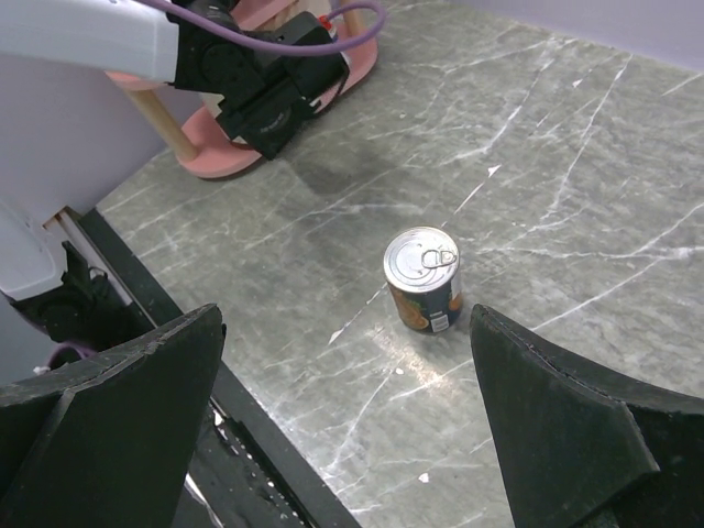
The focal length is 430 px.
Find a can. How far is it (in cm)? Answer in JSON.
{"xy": [421, 259], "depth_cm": 41.0}
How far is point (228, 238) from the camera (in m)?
0.624
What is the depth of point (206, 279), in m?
0.596
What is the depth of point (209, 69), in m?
0.362
